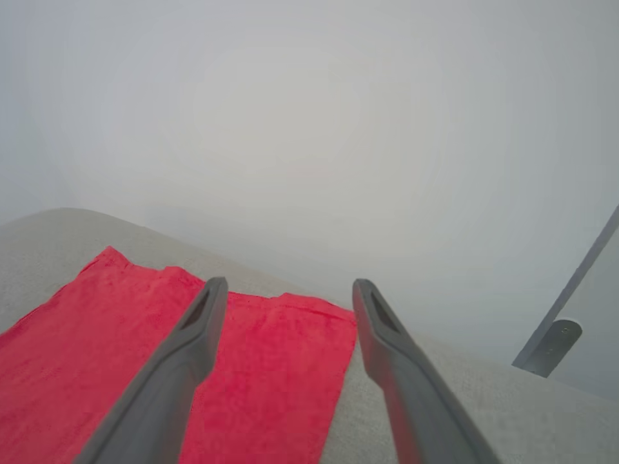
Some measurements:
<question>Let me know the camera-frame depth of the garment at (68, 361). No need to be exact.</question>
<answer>10 inches</answer>
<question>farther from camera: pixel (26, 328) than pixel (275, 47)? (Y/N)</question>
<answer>N</answer>
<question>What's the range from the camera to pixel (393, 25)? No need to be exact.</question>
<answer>14 inches</answer>
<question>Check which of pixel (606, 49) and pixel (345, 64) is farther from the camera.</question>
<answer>Pixel (345, 64)</answer>
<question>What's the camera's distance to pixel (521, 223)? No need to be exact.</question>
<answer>17 inches</answer>
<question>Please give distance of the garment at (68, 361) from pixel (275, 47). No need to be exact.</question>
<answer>17 inches</answer>
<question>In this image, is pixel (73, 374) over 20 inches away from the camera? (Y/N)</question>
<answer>N</answer>
